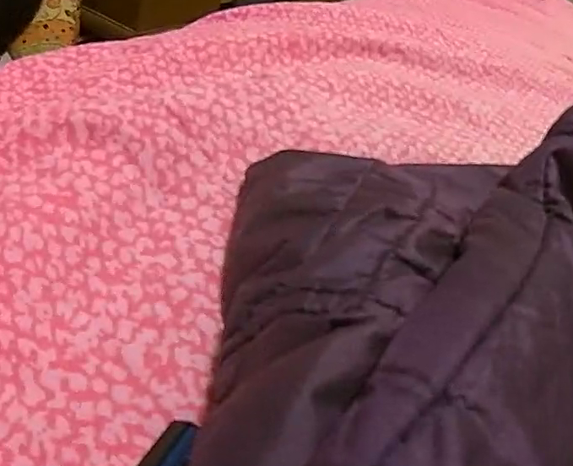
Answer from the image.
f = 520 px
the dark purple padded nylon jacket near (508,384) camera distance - 9 cm
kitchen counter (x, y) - can't see any kitchen counter
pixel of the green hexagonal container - no green hexagonal container in view
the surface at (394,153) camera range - 21 cm
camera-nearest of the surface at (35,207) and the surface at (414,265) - the surface at (414,265)
